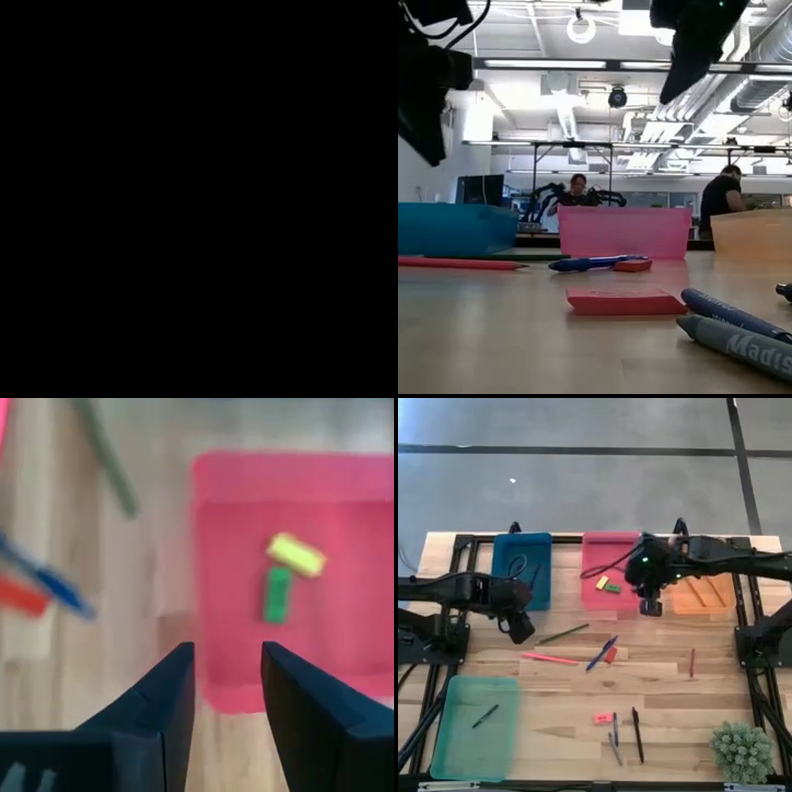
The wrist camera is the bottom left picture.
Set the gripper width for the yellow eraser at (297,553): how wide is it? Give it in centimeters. 2.5 centimeters
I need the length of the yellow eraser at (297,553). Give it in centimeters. 5.6 centimeters
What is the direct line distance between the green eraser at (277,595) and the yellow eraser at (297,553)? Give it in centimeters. 4.2 centimeters
